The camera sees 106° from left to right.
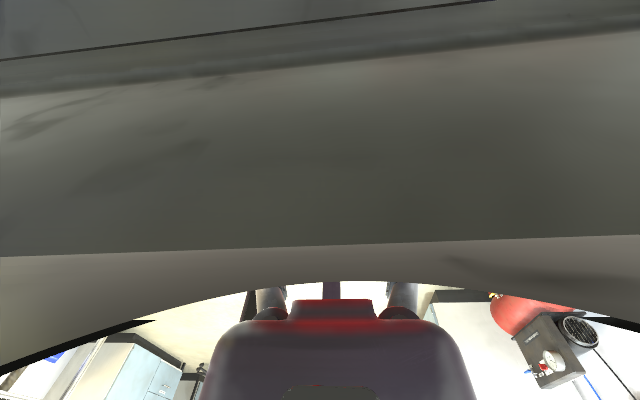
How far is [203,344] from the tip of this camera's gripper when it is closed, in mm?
3528

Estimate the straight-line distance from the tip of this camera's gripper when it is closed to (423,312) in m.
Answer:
2.391

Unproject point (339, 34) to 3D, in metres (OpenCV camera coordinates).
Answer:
(0.008, -0.065, 0.095)

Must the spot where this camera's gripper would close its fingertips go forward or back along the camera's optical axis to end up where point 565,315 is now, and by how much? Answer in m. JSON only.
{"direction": "forward", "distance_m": 1.076}

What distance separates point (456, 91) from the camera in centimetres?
6.4

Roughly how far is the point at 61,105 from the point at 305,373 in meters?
0.127

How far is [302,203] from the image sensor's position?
37 millimetres

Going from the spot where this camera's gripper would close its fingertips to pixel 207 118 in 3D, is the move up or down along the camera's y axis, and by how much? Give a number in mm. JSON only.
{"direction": "up", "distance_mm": 21}

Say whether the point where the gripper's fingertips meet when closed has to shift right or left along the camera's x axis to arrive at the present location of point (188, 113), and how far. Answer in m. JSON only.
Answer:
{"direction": "left", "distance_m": 0.046}

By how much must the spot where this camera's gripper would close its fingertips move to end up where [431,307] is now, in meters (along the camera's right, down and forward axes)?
(0.797, 0.776, 1.639)

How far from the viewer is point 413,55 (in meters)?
0.094

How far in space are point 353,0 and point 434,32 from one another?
33 millimetres

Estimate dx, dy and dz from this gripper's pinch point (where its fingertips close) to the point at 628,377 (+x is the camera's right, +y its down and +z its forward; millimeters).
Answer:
(1389, 804, 984)

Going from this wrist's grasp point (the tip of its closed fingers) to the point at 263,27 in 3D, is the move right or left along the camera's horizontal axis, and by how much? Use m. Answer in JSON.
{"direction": "left", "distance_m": 0.029}

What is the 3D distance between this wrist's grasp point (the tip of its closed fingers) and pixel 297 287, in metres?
1.916

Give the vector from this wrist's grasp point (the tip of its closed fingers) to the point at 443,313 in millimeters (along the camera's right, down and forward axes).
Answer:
(862, 800, 1597)

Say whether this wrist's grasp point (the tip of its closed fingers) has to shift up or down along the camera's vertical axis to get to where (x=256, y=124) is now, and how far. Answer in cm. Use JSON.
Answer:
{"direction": "up", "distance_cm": 1.8}

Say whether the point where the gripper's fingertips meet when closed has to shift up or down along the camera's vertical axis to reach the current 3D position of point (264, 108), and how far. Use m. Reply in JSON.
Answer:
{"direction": "up", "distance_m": 0.024}

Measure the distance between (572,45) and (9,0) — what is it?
0.665 feet

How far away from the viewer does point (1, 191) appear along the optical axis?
50mm
